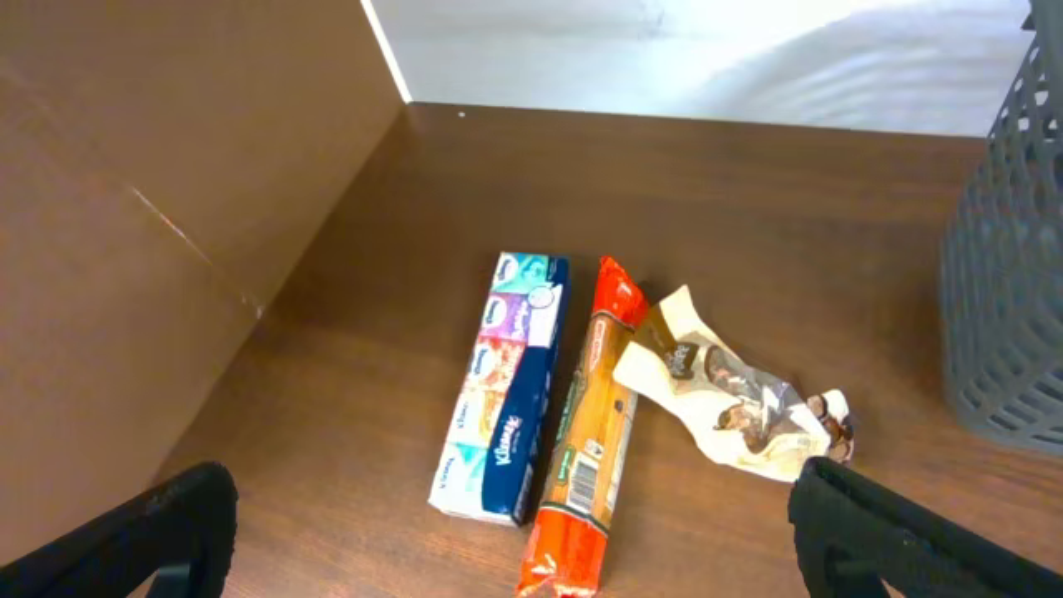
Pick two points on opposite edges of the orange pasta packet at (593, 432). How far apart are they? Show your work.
Actual size: about 6.2 cm
Edge pixels: (560, 426), (627, 439)
Size in the image = sqrt((627 - 560)^2 + (439 - 426)^2) = 68 px
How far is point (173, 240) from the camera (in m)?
0.551
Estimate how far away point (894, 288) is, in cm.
53.6
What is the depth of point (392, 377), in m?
0.587
